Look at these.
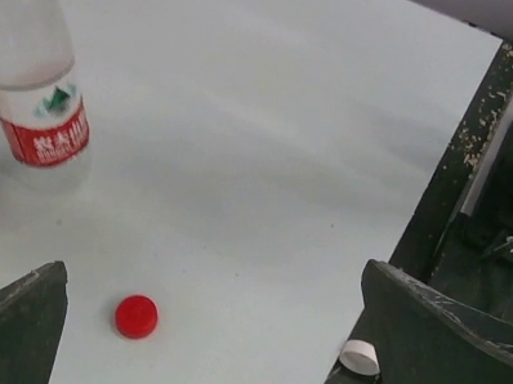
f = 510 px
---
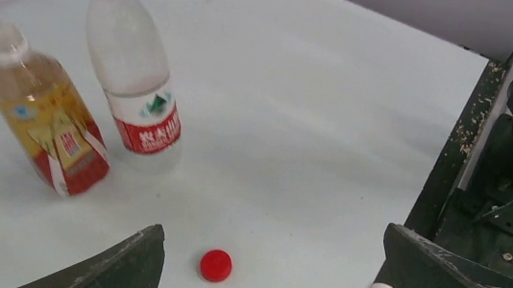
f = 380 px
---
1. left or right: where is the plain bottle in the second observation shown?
left
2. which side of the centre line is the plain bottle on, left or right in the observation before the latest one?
left
